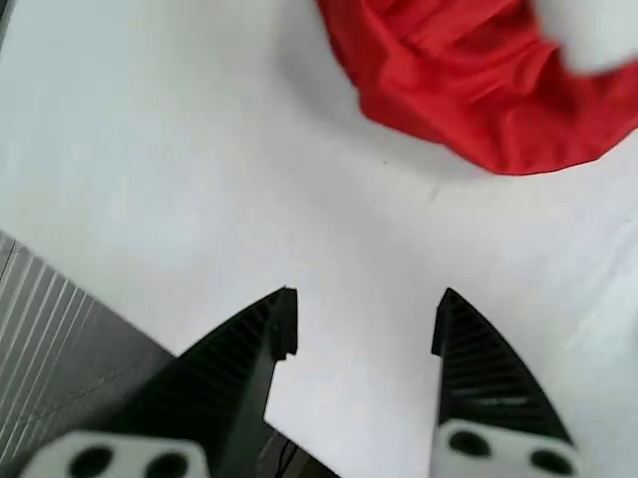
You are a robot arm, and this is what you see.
Prompt: Distance of the spot at pixel (325, 403) from the lens?
Response: 27 centimeters

Prompt: The spot at pixel (245, 378) vs the spot at pixel (294, 242): is the first one farther from the camera?
Response: no

Prompt: Work out whether the spot at pixel (173, 375) or the spot at pixel (508, 244) is the more distant one.
Response: the spot at pixel (508, 244)

Prompt: Q: distance between the spot at pixel (245, 378) and the spot at pixel (325, 403)?
Response: 18 centimeters

